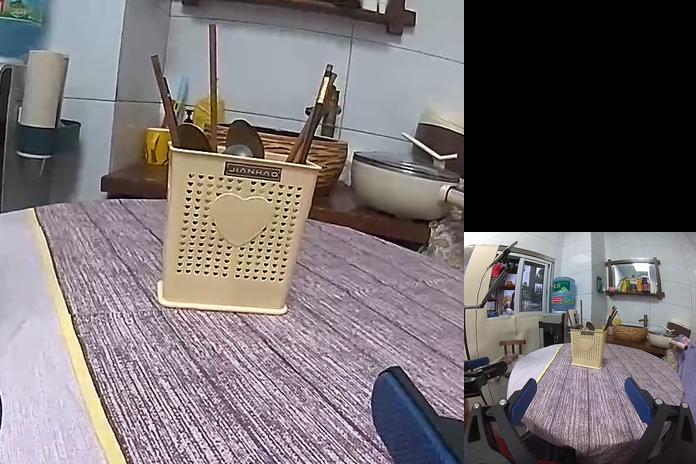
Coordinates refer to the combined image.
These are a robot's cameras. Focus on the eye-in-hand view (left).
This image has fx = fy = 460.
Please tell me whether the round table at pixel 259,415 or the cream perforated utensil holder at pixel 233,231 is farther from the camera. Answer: The cream perforated utensil holder.
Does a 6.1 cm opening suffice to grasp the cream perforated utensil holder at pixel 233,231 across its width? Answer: No.
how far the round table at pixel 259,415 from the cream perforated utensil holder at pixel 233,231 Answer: 7.1 in.
